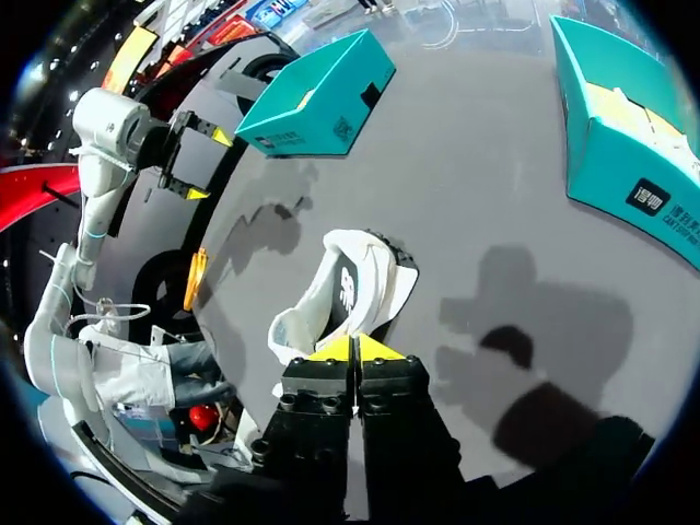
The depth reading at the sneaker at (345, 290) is 269 mm.
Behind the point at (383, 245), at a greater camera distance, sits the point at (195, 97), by 1317 mm.
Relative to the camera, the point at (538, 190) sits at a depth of 219 mm.
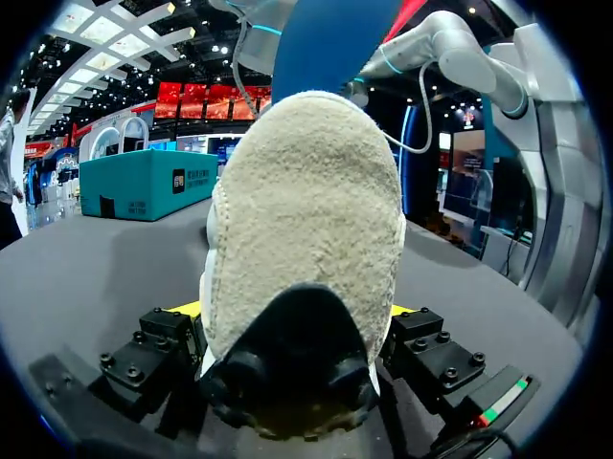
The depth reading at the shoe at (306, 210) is 66 mm.
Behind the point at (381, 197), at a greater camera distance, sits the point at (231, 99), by 5662 mm.
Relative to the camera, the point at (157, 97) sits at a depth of 4739 mm.
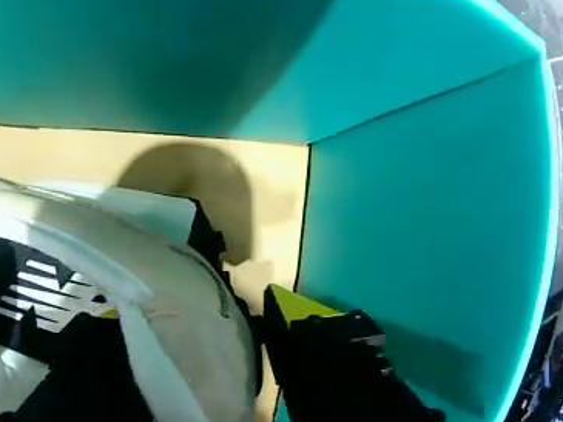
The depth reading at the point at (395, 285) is 109 mm.
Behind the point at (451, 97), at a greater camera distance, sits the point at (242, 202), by 81 mm.
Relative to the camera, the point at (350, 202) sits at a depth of 139 mm.
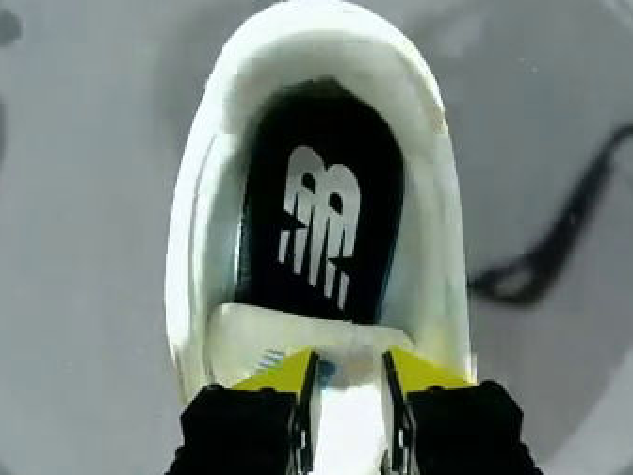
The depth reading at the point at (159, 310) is 198 mm.
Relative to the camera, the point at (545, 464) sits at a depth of 202 mm.
